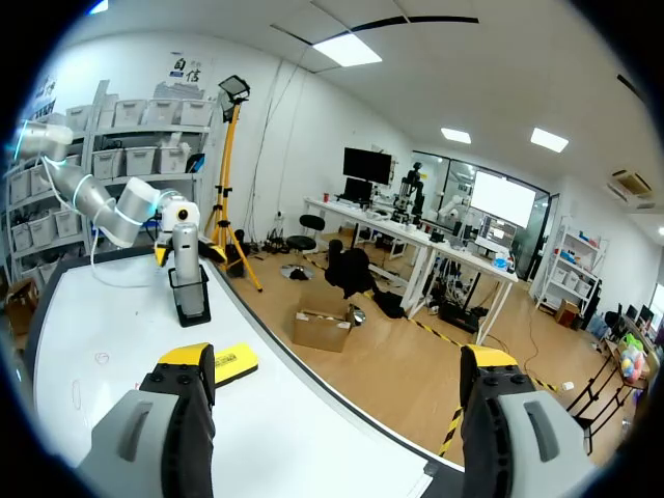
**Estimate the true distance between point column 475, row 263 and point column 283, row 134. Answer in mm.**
2657

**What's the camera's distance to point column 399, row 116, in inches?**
144.5

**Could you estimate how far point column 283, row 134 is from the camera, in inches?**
99.8

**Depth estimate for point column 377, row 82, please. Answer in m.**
2.452

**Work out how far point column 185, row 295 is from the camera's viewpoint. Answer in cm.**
33.8

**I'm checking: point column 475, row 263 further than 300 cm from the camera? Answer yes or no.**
no

